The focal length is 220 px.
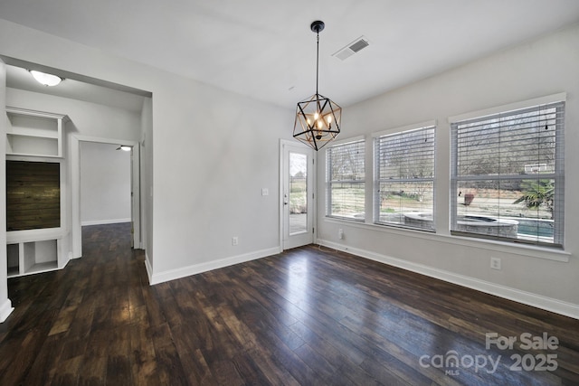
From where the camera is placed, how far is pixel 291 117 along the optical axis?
14.5 feet

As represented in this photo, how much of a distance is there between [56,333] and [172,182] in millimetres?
1832

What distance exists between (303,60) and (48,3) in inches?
94.8

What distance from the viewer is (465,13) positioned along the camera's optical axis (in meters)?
1.98

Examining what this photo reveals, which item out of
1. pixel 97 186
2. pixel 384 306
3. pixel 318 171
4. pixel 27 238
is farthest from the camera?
pixel 97 186

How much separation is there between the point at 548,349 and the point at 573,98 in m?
2.36

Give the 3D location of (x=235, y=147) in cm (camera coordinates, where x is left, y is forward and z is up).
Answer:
(89, 363, 75)

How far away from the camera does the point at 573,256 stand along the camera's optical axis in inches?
85.4

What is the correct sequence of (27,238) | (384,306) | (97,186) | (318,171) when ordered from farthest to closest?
(97,186) → (318,171) → (27,238) → (384,306)

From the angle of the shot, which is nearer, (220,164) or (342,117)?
(220,164)

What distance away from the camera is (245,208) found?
3791mm

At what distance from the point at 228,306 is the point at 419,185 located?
10.1 ft

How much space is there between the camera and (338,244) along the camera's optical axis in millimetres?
4375

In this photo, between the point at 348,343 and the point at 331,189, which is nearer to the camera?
the point at 348,343

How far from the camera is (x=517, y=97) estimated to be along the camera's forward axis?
246cm

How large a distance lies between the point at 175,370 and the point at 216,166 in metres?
2.55

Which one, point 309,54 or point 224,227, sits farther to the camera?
point 224,227

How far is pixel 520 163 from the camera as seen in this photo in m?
2.46

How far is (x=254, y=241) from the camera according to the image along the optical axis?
3902mm

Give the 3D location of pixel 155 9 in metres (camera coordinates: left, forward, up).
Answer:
(1.21, 1.97, 1.65)

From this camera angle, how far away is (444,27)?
2.16 meters

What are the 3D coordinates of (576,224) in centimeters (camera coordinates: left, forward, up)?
(-283, 215, -31)

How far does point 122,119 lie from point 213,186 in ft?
8.57
